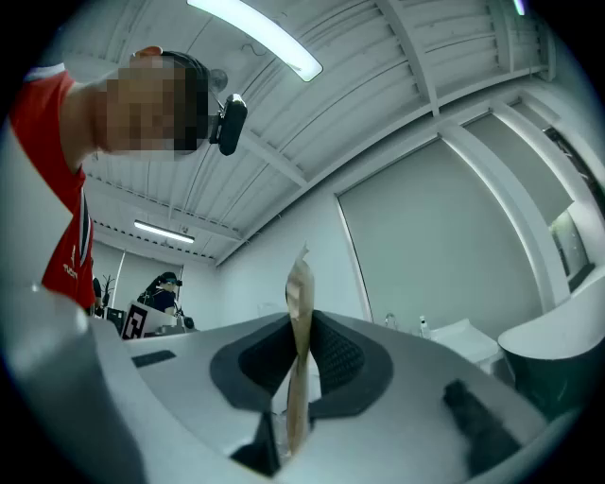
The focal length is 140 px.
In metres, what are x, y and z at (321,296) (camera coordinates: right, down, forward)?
(0.184, 0.554, 1.388)

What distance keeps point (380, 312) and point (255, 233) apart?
2497 millimetres

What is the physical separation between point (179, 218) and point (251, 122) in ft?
6.665

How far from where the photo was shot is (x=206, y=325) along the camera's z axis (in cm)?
294.0

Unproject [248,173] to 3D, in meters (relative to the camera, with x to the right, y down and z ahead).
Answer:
(-0.735, -0.906, 1.716)

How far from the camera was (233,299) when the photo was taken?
2824mm

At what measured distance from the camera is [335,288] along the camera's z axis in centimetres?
131.5

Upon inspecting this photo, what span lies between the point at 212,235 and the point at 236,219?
899mm

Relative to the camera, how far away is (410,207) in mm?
1156

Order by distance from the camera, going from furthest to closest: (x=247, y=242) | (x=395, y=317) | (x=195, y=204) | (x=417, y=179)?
(x=247, y=242) → (x=195, y=204) → (x=417, y=179) → (x=395, y=317)

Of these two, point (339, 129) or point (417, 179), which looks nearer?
point (417, 179)

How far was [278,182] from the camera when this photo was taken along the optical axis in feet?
6.301

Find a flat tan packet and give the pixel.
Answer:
[299, 274]

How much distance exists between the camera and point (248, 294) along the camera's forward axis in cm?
241.4

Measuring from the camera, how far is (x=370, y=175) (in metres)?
1.531

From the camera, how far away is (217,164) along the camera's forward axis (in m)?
1.513

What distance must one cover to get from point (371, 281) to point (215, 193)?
2.351 metres

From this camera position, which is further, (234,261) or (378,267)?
(234,261)
